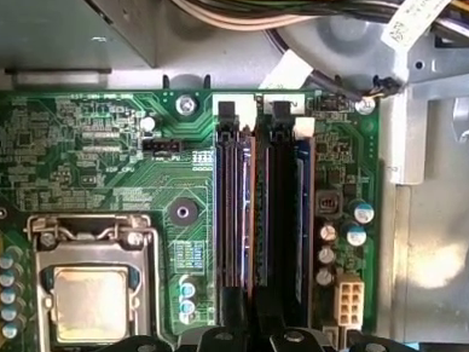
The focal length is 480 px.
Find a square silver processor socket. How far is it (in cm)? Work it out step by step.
Location: (92, 306)
Edges: (89, 267), (91, 343)
Size in the image = √((91 − 89)² + (343 − 267)²) = 76 px
Actual size ≈ 3.3 cm
Depth = focal length × actual size / size in the image = 480 × 3.3 / 76 = 20.8 cm
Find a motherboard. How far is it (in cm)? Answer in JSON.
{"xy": [13, 231], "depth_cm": 19.7}
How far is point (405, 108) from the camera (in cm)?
19.8
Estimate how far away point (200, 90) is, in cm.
19.2
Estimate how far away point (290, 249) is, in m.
0.179
